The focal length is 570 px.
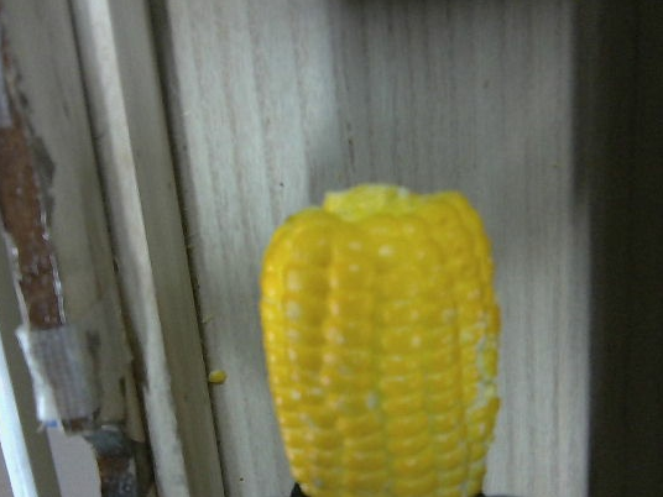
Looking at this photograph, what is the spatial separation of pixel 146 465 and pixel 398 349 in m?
0.09

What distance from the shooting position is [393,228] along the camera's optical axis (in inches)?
4.21

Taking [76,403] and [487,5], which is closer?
[76,403]

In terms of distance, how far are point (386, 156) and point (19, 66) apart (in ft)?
0.35

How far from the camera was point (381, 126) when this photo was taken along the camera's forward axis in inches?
7.20

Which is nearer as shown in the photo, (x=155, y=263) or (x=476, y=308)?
(x=476, y=308)

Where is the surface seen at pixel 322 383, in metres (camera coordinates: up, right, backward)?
(-0.025, -0.002, -0.107)

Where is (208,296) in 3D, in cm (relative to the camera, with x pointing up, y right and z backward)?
(-1.6, -4.1, -19.0)

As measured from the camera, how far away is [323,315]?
0.10 meters

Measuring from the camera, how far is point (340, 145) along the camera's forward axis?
183mm

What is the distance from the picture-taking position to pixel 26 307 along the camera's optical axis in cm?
11.8

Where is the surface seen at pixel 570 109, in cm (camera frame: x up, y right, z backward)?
(4.4, 7.6, -18.4)

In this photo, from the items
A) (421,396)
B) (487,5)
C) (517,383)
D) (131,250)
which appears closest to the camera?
(421,396)

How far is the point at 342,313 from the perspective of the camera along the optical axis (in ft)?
0.34

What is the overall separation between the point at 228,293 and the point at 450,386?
0.10m

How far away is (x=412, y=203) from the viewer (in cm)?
11.5

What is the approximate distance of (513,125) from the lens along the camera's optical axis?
0.605ft

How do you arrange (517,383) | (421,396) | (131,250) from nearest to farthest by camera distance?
(421,396), (131,250), (517,383)

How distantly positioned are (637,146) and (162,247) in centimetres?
15.3

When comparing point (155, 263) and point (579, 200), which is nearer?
point (155, 263)

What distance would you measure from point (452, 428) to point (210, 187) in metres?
0.11

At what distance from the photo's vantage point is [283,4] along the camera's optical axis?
17.6 centimetres

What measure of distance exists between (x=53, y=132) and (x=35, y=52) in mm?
16
